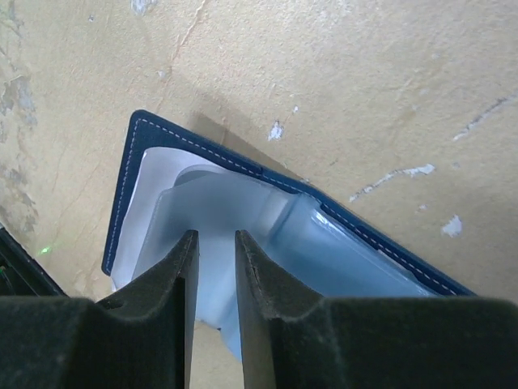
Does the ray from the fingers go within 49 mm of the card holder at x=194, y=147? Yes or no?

yes

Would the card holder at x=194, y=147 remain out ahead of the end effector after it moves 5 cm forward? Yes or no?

no

